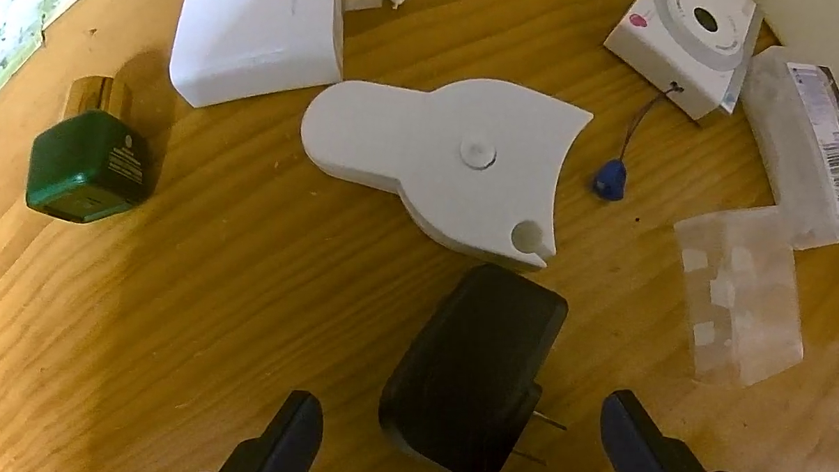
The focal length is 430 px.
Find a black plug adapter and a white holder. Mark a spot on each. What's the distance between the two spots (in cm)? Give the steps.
Black plug adapter: pixel (458, 400), depth ≈ 10.9 cm
White holder: pixel (474, 155), depth ≈ 11.7 cm
Gap across the image ≈ 6.7 cm
Depth gap = 11.7 − 10.9 = 0.8 cm
Straight-line distance = √(gap across the image² + depth gap²) = √(6.7² + 0.8²) = 6.7 cm
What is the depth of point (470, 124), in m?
0.117
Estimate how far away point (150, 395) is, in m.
0.119
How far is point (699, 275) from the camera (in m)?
0.135
